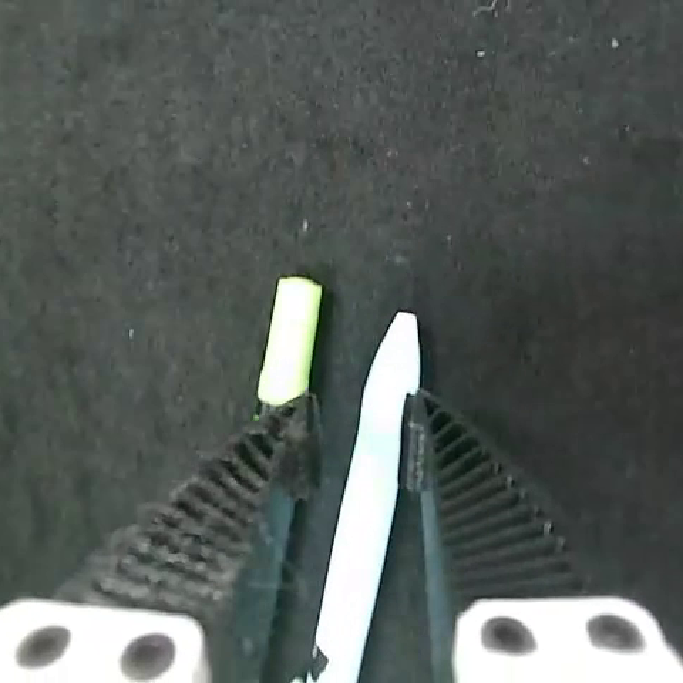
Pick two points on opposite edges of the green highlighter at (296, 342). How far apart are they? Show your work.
Actual span ≈ 1.0 cm
Edges: (268, 337), (315, 346)
Span in the image = sqrt((315 - 268)^2 + (346 - 337)^2) = 48 px
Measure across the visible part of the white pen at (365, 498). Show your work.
Actual span ≈ 1.1 cm
Edges: (343, 494), (395, 505)
Span in the image = sqrt((395 - 343)^2 + (505 - 494)^2) = 53 px
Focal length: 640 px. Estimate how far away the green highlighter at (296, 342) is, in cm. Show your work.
Depth = focal length * actual span / span in the image = 640 * 1.0 / 48 = 13.3 cm
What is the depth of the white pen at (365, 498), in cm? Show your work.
Depth = focal length * actual span / span in the image = 640 * 1.1 / 53 = 13.3 cm
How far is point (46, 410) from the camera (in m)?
0.151
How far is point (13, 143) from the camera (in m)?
0.145
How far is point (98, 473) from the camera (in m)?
0.150
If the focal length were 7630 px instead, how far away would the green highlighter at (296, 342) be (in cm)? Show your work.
Depth = focal length * actual span / span in the image = 7630 * 1.0 / 48 = 159.0 cm
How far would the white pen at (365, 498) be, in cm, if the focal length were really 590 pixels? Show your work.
Depth = focal length * actual span / span in the image = 590 * 1.1 / 53 = 12.2 cm
